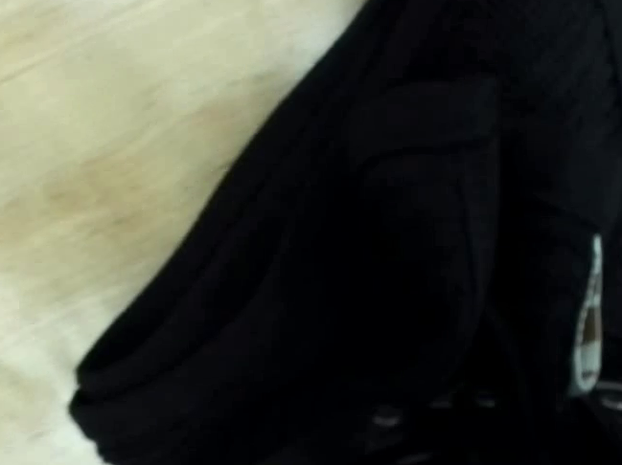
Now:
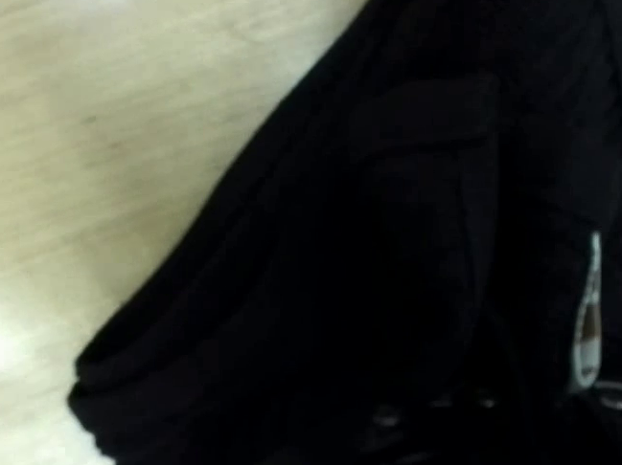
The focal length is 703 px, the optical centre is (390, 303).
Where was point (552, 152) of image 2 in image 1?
moved
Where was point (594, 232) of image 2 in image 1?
moved
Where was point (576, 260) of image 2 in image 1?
moved
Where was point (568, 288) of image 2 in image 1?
moved
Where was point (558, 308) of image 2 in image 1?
moved
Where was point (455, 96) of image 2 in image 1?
moved
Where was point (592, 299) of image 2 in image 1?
moved
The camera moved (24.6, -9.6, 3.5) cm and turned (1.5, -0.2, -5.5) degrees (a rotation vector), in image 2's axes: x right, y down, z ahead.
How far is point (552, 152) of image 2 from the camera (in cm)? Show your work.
In image 1: it moved, so can't triangulate
Depth by eye ≈ 14.5 cm
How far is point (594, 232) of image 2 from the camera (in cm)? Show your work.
In image 1: it moved, so can't triangulate
Depth by eye ≈ 13.5 cm
